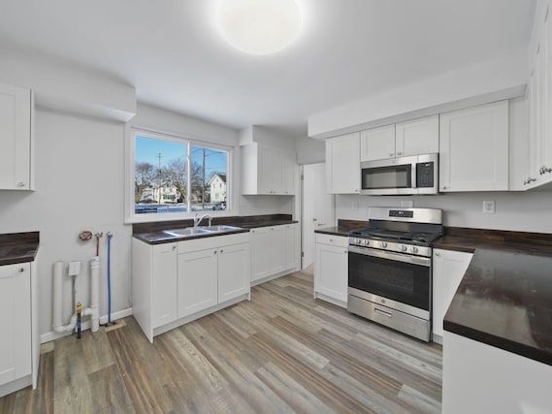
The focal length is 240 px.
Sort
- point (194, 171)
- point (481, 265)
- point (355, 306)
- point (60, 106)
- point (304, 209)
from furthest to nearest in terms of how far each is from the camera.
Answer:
1. point (304, 209)
2. point (194, 171)
3. point (355, 306)
4. point (60, 106)
5. point (481, 265)

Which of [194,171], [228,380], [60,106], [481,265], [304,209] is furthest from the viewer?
[304,209]

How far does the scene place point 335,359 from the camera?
6.83ft

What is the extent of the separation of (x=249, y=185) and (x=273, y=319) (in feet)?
6.74

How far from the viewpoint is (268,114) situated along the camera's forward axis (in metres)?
3.31

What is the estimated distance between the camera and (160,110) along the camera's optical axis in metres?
3.02

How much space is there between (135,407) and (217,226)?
221 centimetres

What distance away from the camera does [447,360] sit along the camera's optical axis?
2.64 ft

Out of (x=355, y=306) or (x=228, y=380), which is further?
(x=355, y=306)

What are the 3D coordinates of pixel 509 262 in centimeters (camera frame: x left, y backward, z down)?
(-147, -162, 35)

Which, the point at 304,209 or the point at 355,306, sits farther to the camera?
the point at 304,209

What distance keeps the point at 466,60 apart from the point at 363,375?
8.75 feet

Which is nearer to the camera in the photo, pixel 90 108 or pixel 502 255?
pixel 502 255

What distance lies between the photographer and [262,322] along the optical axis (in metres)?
2.66

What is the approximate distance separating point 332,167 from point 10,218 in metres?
3.42

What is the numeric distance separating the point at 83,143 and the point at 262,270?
2.79 meters

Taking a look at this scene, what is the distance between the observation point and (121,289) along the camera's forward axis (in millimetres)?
2685

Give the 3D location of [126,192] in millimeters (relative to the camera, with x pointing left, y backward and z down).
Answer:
(1727, -2737, -169)

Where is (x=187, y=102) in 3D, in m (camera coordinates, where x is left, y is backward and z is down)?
(1.04, -2.82, -1.23)

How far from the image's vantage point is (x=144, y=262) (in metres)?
2.42

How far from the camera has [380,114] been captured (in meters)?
2.71

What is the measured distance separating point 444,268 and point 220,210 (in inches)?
113

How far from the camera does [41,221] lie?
220 cm
